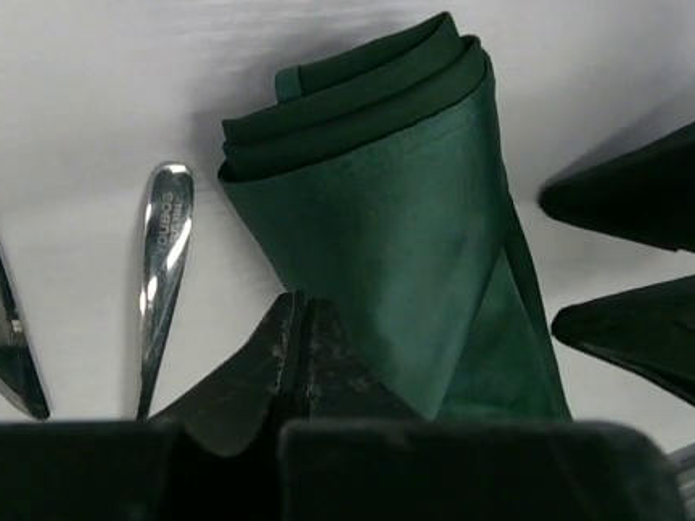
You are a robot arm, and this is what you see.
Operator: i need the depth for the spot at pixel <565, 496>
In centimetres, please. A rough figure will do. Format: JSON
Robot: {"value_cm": 3}
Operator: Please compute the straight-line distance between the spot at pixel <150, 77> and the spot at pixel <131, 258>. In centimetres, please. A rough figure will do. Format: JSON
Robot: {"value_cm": 6}
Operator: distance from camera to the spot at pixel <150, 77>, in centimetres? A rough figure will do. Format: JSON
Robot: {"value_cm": 17}
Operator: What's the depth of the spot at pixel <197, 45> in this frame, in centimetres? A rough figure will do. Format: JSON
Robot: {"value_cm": 18}
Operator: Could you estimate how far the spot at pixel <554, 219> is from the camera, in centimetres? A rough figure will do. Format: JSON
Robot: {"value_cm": 26}
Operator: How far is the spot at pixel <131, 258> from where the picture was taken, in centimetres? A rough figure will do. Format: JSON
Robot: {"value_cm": 19}
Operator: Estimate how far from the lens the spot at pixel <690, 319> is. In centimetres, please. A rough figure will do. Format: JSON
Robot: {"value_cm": 18}
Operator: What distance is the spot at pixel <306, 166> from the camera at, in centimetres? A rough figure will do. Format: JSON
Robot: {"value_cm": 17}
